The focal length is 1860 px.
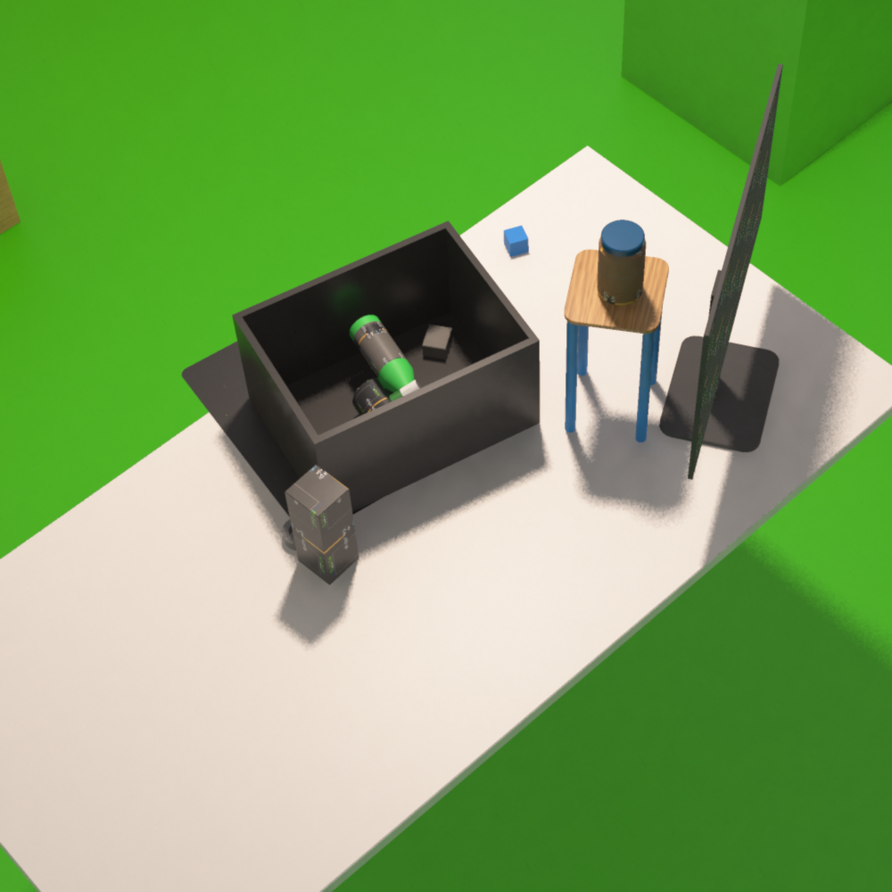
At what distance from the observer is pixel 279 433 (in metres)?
3.076

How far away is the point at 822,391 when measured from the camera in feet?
10.335

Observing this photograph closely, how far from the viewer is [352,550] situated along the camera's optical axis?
2.958 meters

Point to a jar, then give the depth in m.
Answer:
[621,262], 2.804 m

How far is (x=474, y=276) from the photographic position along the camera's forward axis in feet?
10.103

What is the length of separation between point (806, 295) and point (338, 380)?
1.627 meters

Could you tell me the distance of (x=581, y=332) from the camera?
3097mm

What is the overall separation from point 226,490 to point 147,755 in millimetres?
488

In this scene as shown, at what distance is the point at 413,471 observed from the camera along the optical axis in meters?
3.047

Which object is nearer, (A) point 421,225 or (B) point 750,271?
(B) point 750,271

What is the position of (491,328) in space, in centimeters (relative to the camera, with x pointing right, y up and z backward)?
(7.5, 19.6, -311.5)

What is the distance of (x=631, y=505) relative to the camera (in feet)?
9.941

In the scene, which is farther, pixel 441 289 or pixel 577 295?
pixel 441 289

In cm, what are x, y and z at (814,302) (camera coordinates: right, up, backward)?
(87.3, 33.9, -441.3)

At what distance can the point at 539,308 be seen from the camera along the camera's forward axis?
3283 millimetres

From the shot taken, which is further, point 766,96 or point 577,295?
point 766,96

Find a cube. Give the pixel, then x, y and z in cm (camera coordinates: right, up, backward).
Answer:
(516, 241), at (12.5, 36.6, -333.0)

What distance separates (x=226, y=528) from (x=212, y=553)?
0.051 metres

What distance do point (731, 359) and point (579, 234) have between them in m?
0.393
